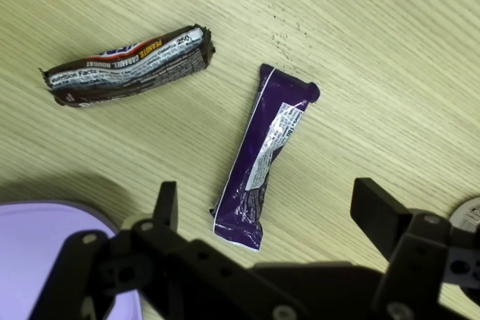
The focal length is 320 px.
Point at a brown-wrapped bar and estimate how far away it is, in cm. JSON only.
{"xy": [129, 66], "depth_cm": 23.5}
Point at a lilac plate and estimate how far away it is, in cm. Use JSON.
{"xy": [5, 253], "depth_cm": 29.8}
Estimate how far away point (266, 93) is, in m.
0.240
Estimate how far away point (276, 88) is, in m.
0.237
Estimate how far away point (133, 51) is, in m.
0.238
